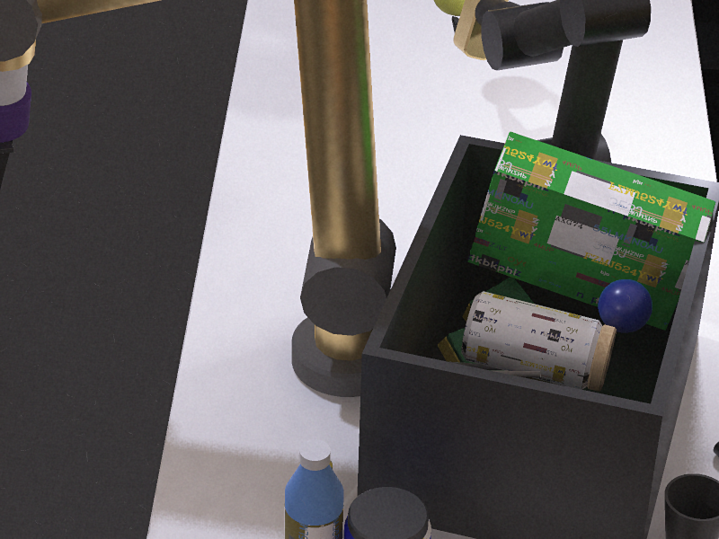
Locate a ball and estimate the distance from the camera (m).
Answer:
[625,305], 2.141 m

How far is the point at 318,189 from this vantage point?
2.170 m

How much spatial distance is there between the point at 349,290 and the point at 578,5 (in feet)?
1.296

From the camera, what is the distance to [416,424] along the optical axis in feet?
6.781

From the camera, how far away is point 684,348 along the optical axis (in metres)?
2.133

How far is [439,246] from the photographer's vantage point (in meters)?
2.259

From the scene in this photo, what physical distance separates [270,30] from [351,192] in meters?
0.804

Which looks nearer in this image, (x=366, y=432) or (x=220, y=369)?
(x=366, y=432)

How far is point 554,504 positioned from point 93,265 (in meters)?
1.673

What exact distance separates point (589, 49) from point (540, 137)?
1.519 feet

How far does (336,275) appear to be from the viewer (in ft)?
7.250

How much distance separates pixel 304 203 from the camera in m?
2.593

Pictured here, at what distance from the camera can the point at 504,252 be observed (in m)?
2.296

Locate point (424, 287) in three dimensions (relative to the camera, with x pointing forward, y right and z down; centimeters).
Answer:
(222.1, 7.0, 1.9)

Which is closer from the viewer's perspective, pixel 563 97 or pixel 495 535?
pixel 495 535

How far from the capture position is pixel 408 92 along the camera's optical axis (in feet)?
9.175

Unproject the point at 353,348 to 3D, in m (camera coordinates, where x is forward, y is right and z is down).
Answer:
(2.293, -0.007, 0.088)

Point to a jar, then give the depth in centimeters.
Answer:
[537,341], 212.4 centimeters

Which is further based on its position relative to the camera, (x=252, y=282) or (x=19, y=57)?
(x=252, y=282)
